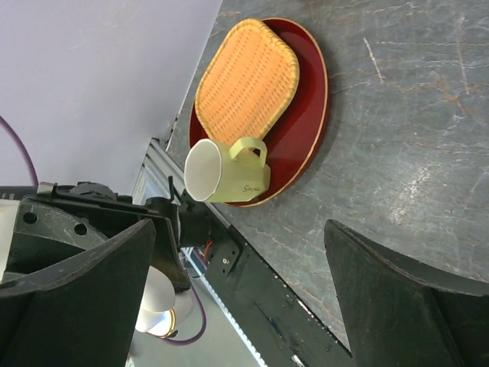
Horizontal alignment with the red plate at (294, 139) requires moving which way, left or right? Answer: Confirmed: right.
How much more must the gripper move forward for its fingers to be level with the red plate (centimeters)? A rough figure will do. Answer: Still 25 centimeters.
